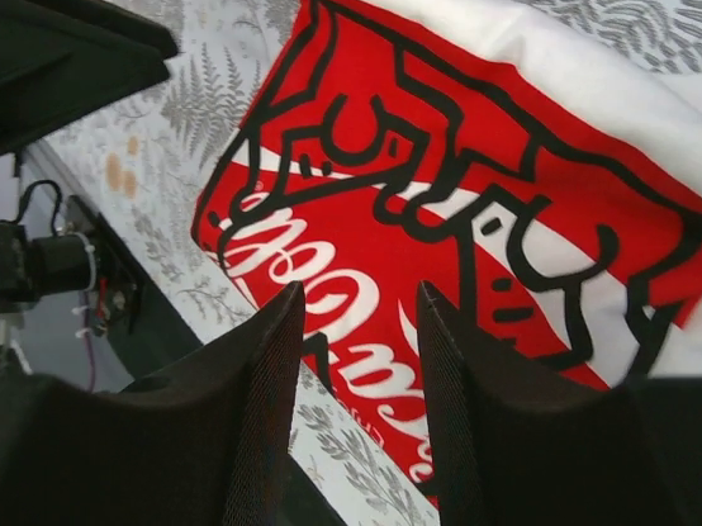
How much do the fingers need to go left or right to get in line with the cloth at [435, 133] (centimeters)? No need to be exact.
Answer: right 3 centimeters
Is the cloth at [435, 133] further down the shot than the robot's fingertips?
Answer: no
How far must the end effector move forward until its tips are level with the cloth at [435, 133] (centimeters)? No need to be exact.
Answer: 9 centimeters
